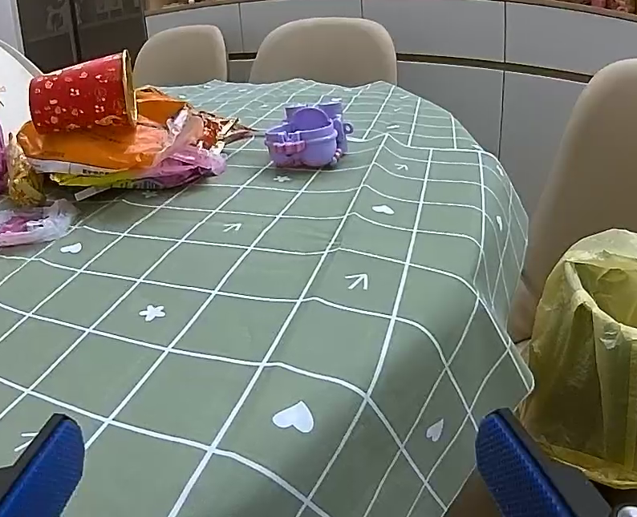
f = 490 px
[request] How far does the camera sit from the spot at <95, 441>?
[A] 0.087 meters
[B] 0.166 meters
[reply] B
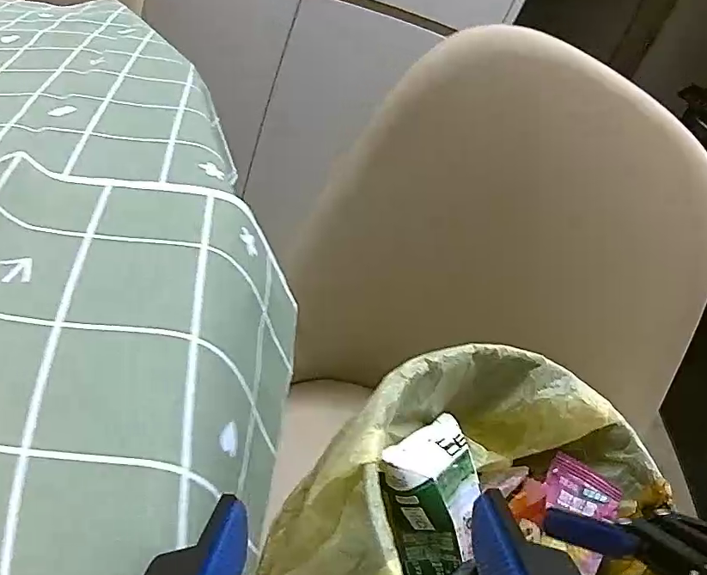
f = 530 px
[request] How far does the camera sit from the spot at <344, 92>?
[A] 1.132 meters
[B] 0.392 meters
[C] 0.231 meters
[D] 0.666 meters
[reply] A
